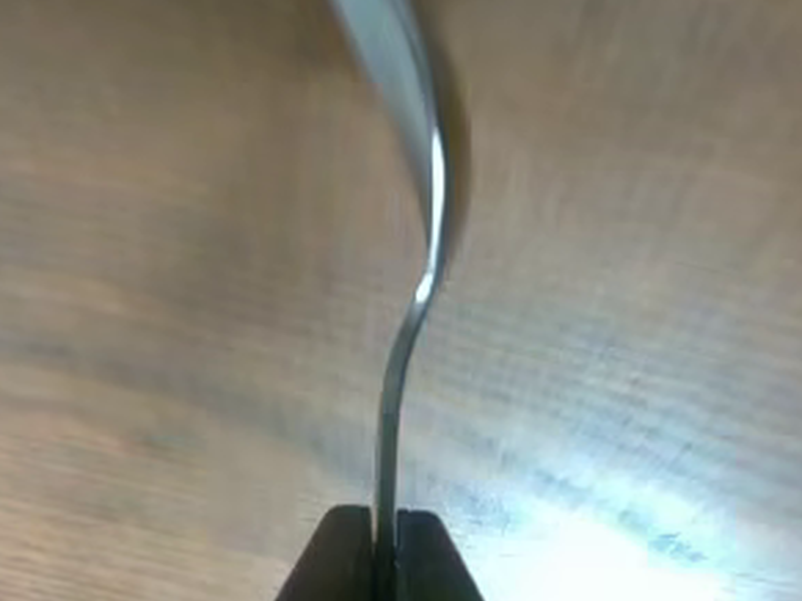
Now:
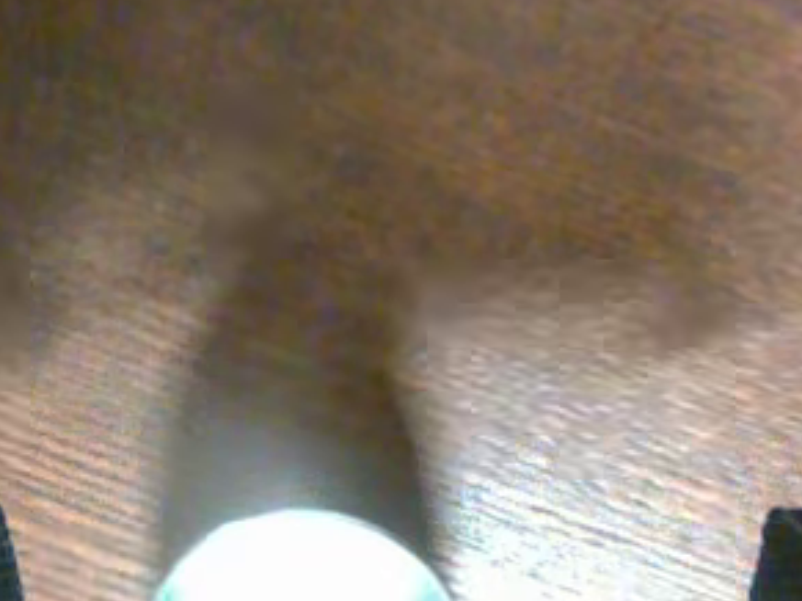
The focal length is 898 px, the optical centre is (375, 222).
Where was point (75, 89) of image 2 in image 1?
out of view
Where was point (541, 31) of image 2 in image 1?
out of view
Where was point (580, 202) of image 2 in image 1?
out of view
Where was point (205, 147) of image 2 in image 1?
out of view
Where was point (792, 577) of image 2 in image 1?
on the gripper
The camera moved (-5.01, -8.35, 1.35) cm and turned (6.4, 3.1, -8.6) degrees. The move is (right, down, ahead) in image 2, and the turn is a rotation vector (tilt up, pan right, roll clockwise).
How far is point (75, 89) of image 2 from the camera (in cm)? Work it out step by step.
In image 1: out of view, so can't triangulate
Depth by eye ≈ 12.0 cm
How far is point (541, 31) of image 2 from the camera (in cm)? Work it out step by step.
In image 1: out of view, so can't triangulate
Depth by eye ≈ 11.9 cm
